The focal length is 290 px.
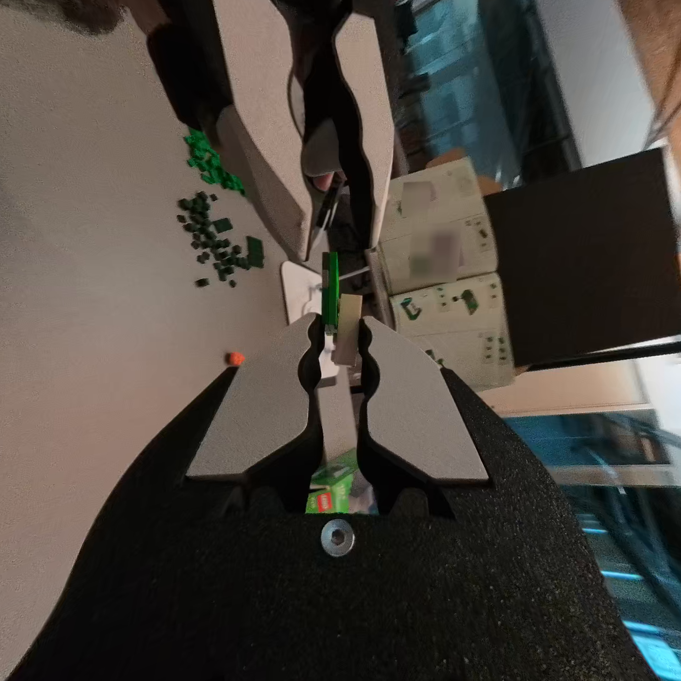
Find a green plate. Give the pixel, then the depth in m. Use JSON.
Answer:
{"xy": [330, 287], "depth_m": 0.122}

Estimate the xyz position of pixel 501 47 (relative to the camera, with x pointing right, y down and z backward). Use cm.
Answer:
(211.7, -385.0, -375.2)

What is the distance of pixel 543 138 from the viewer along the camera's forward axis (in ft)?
11.446

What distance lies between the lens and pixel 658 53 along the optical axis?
2921mm

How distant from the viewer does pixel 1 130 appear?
0.705 feet

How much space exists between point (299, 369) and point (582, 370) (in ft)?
13.315

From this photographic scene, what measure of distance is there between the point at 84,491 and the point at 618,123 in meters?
4.982

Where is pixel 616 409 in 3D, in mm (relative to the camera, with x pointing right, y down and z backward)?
(2849, 708, -2948)

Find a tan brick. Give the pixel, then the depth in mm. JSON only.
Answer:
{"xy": [348, 324], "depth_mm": 126}

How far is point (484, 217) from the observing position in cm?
44.6

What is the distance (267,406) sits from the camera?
79 millimetres

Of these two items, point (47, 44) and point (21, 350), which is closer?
point (21, 350)

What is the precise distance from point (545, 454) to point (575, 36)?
485.0 centimetres

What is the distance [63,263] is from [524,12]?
5.918m

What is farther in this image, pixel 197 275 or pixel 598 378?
pixel 598 378

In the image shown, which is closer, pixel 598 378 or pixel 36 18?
pixel 36 18

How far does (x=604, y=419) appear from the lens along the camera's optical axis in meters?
3.174

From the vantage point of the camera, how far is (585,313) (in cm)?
45.5

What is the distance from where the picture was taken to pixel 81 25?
0.460ft
